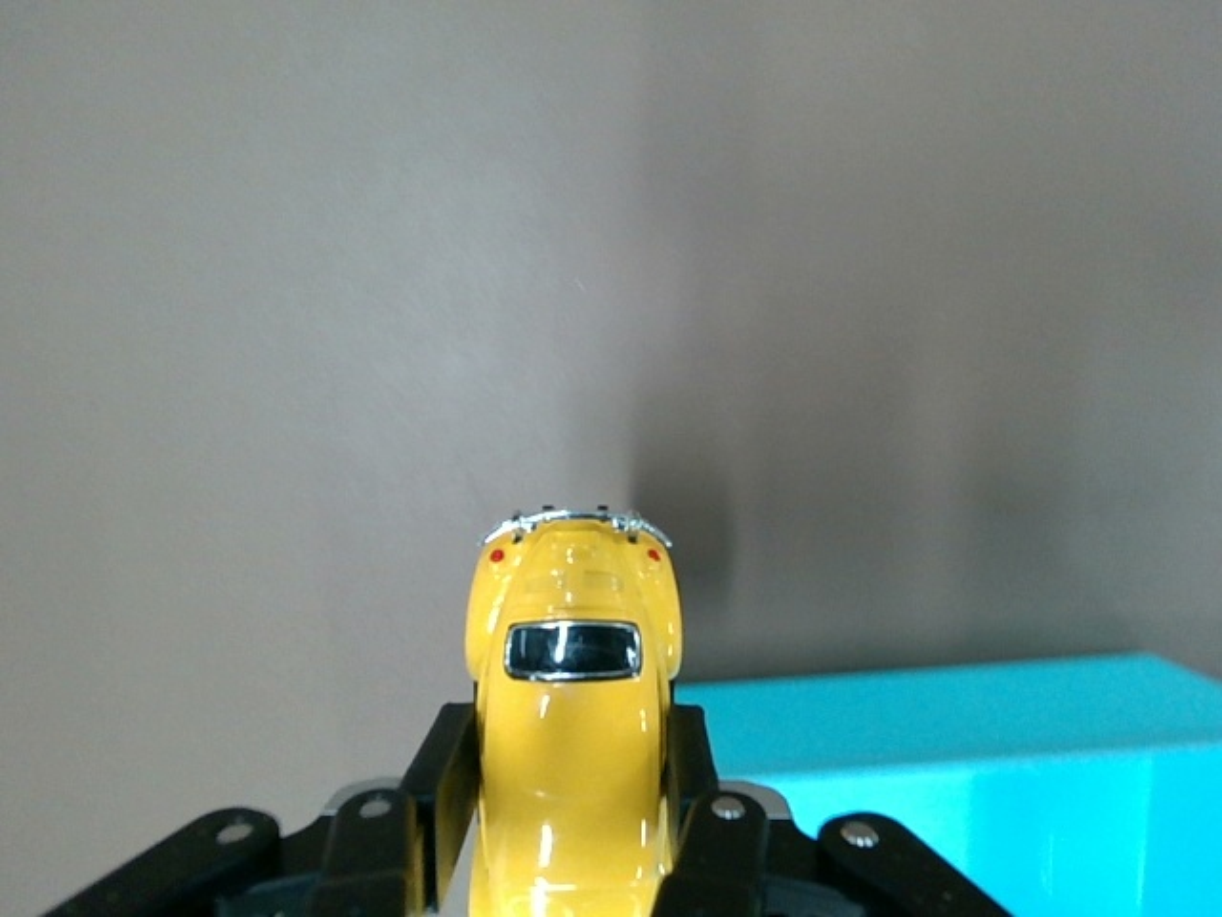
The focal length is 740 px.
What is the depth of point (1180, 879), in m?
0.38
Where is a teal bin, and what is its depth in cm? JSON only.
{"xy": [1062, 778], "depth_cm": 38.9}
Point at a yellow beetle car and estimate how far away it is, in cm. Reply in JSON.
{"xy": [575, 629], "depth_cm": 14.4}
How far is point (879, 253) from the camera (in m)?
0.34
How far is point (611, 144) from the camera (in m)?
0.33
